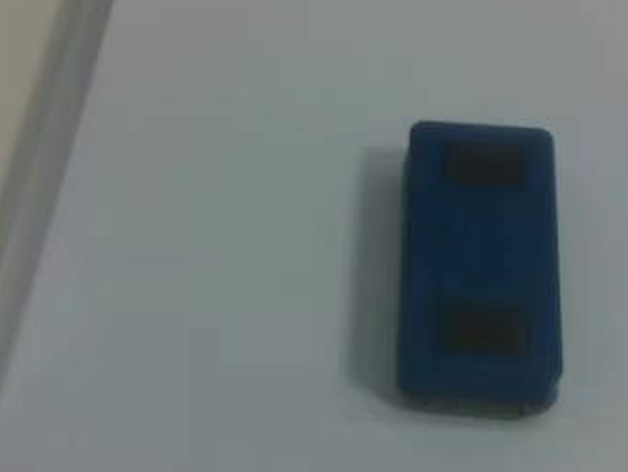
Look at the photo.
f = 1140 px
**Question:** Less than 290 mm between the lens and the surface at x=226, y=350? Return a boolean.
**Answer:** False

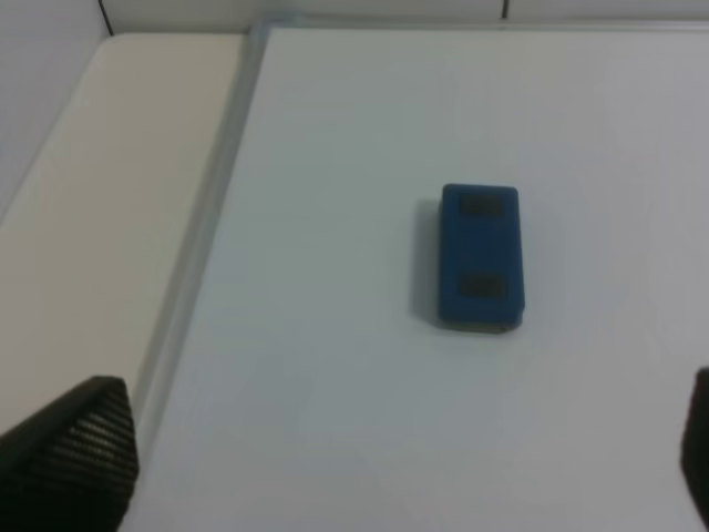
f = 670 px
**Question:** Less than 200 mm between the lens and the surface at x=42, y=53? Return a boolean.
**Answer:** False

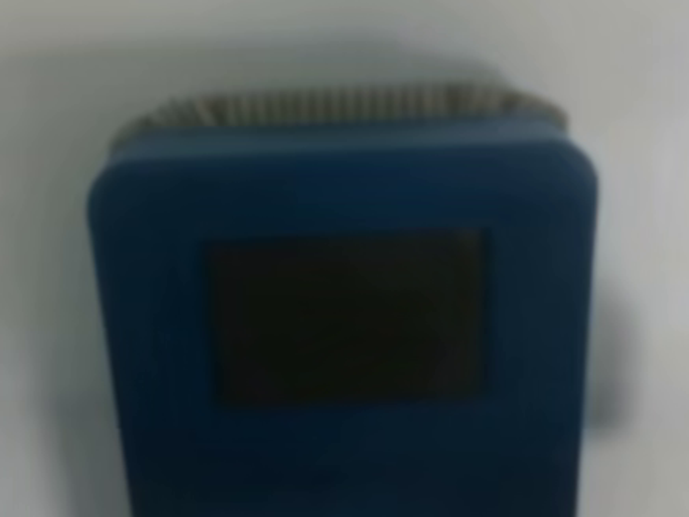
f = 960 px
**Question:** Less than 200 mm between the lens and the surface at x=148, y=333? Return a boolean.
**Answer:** True

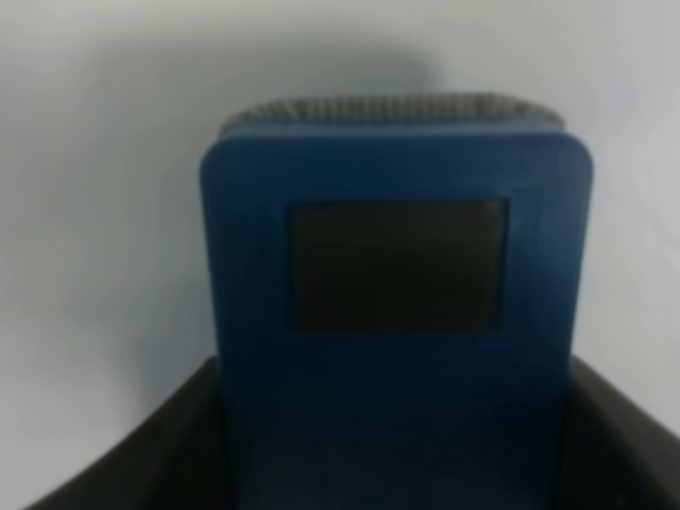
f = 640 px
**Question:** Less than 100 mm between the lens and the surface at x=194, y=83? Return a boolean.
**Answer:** False

